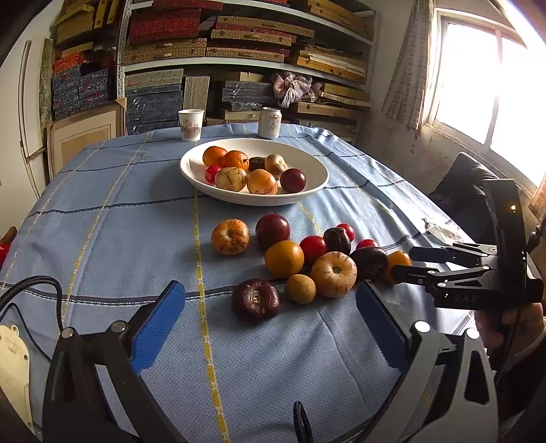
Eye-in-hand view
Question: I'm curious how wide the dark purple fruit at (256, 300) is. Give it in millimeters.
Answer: 40 mm

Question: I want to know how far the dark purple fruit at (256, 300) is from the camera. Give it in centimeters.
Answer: 16.3 cm

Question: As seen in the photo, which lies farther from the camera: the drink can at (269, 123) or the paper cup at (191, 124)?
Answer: the drink can

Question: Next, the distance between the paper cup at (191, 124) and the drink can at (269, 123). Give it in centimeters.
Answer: 21.7 cm

